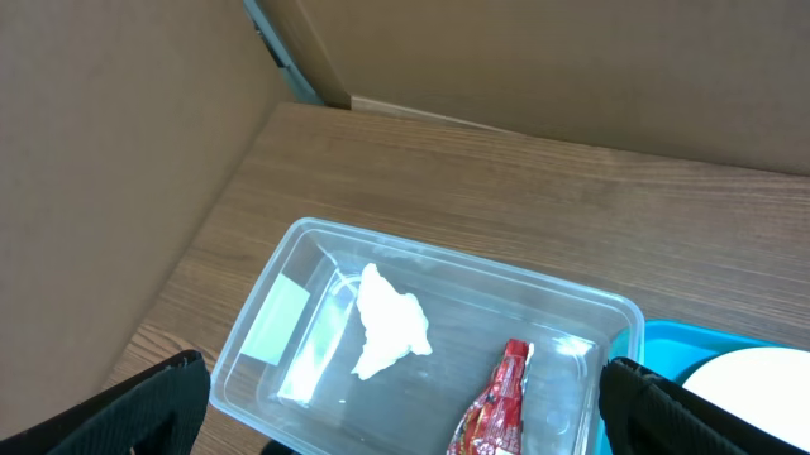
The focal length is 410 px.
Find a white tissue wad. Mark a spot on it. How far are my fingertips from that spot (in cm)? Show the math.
Where the fingertips would meet: pixel (401, 374), depth ≈ 9.5 cm
White tissue wad: pixel (392, 316), depth ≈ 39.3 cm
Forward = object depth − fingertip depth = 39.3 − 9.5 = 29.8 cm
Right of the fingertips ≈ -1.2 cm
Down from the fingertips ≈ 5.0 cm
Distance = √(forward² + right² + down²) = √(29.8² + (-1.2)² + 5.0²) = 30.2 cm
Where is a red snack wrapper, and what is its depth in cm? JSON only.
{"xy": [487, 435], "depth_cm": 34.4}
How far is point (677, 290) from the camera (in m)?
0.394
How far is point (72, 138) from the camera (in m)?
0.424
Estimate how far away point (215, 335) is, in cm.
49.3
